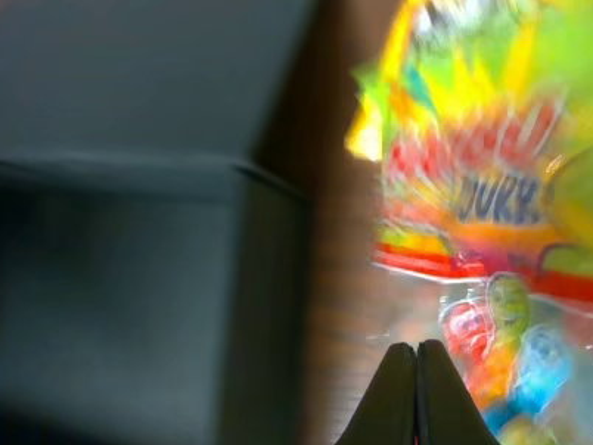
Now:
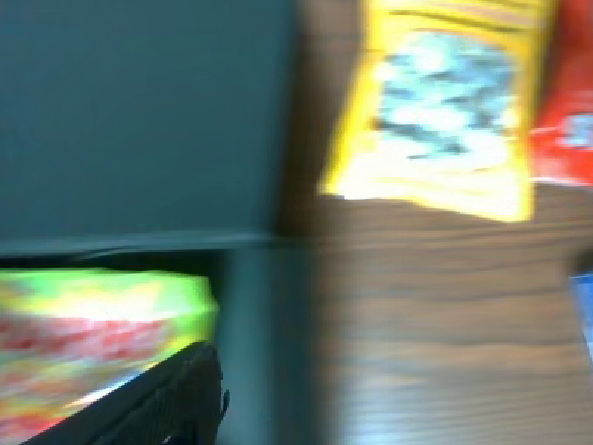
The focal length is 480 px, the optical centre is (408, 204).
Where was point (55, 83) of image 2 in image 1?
[90, 11]
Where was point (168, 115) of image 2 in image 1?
[185, 43]
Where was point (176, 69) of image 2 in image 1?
[203, 3]
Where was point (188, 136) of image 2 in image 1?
[199, 62]
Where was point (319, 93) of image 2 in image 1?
[349, 44]
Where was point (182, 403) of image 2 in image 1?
on the gripper
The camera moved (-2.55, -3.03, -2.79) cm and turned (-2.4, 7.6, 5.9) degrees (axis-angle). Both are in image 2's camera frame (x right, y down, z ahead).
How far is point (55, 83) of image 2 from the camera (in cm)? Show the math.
Same point in image 1: (90, 11)
Lens distortion: small
Corrected for the turn = (90, 11) rotated by (2.4, -7.6, -5.9) degrees = (-41, 6)
Shift in x = -41 - 55 = -96 px
Pixels from centre = -41 - 408 = -449 px
Depth = (focal length * move right - pixels from centre * move ahead) / shift = (480 * (-2.55) - (-449) * (-2.79)) / (-96) = (-1224 - 1252.71) / (-96) = -2476.71 / (-96) = 25.8 cm
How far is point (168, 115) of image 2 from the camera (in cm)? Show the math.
Same point in image 1: (185, 43)
Lens distortion: small
Corrected for the turn = (185, 43) rotated by (2.4, -7.6, -5.9) degrees = (79, 36)
Shift in x = 79 - 168 = -89 px
Pixels from centre = 79 - 408 = -329 px
Depth = (focal length * move right - pixels from centre * move ahead) / shift = (480 * (-2.55) - (-329) * (-2.79)) / (-89) = (-1224 - 917.91) / (-89) = -2141.91 / (-89) = 24.1 cm
